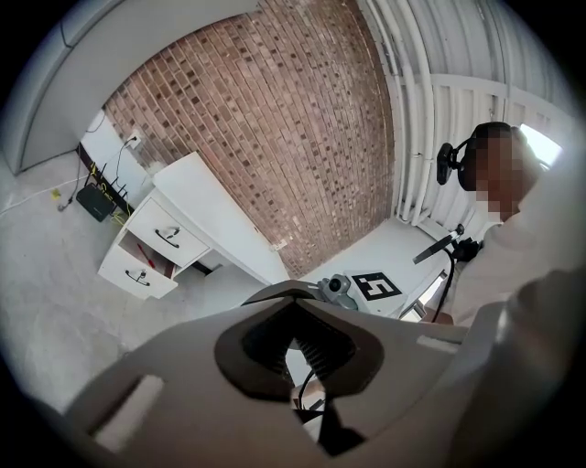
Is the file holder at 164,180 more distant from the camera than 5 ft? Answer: Not in frame.
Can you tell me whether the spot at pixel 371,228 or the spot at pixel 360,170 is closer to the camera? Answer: The spot at pixel 360,170.
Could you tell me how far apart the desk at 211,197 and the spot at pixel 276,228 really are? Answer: 2.5 ft.
